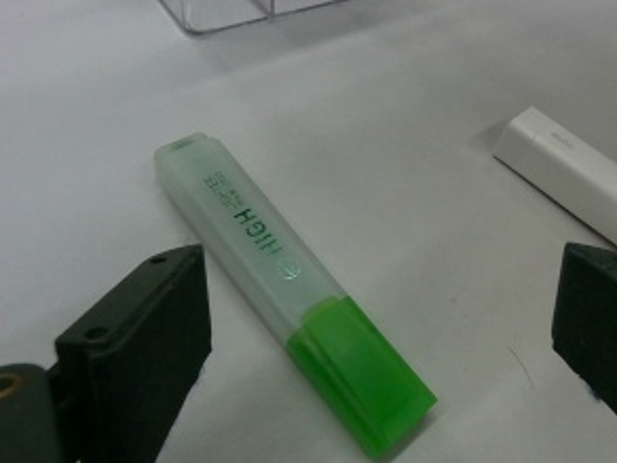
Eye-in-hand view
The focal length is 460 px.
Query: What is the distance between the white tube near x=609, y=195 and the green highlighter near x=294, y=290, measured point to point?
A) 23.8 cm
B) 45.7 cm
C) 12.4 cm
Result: C)
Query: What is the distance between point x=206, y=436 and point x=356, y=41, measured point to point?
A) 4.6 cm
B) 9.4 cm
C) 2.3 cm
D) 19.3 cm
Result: D)
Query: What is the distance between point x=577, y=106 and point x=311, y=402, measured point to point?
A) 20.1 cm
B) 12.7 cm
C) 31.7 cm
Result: A)
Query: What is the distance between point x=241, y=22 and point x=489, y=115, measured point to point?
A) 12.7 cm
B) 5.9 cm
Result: A)
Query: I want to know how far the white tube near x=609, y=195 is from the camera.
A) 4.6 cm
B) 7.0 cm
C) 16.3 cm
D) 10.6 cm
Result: C)
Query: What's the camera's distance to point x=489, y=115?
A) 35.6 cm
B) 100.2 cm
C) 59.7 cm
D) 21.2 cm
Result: D)
